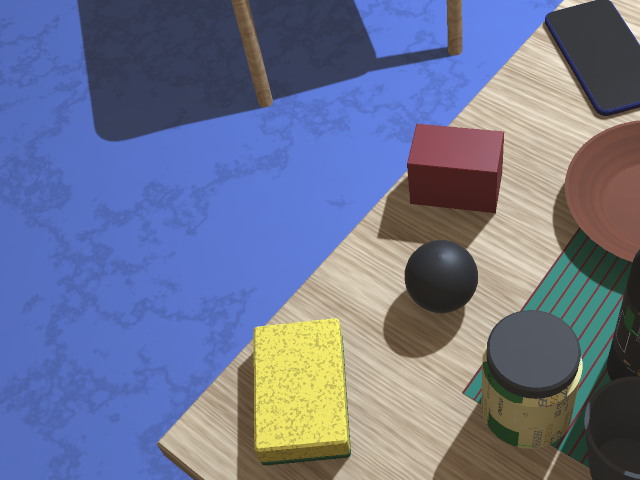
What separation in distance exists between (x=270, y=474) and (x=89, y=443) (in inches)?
30.64

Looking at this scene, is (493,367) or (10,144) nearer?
(493,367)

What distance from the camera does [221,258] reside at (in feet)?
5.20

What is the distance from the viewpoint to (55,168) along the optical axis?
69.07 inches

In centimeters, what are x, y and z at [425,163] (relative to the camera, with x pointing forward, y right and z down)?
(79.7, 9.1, -6.6)

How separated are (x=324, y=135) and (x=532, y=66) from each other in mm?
815

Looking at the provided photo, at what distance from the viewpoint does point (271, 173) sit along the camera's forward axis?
1.68 meters

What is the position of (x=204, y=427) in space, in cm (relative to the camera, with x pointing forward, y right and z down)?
(74.6, -9.3, 15.1)

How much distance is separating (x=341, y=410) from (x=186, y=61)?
4.273 feet

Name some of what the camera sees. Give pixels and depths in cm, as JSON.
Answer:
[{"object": "sponge", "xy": [300, 393], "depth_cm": 71.8}, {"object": "ball", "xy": [441, 276], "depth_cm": 73.3}]

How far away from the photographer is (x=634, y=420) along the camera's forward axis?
0.67 metres

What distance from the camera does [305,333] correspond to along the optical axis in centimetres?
74.8

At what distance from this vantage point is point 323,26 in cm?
188.4

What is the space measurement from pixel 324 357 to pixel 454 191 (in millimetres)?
196

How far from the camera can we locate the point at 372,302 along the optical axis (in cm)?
79.2

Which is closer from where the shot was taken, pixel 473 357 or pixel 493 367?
pixel 493 367

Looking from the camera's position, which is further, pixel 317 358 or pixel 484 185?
pixel 484 185

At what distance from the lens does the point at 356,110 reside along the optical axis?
68.49 inches
